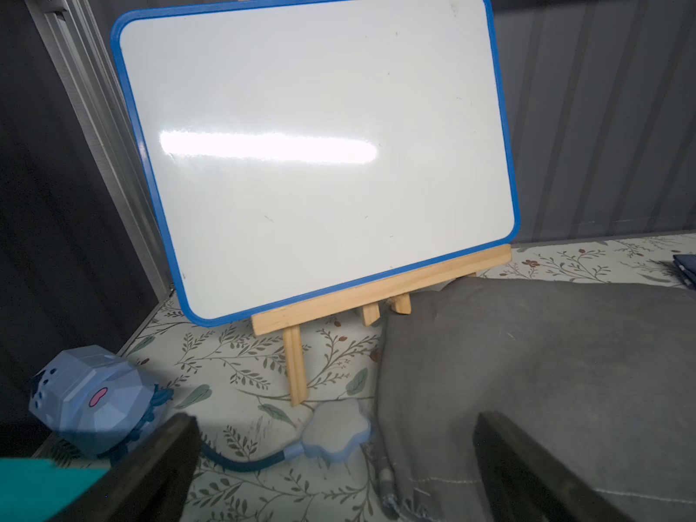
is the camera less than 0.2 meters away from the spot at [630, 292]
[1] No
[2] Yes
[1]

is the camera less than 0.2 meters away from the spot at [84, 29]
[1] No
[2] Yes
[1]

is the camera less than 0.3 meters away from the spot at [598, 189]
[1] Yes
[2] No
[2]

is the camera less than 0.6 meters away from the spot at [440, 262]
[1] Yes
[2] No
[1]

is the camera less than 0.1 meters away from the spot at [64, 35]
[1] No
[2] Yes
[1]

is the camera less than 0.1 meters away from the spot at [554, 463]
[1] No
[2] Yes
[2]

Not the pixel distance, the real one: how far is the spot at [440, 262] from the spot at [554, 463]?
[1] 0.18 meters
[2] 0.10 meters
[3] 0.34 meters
[1]

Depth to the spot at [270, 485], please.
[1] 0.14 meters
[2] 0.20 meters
[2]

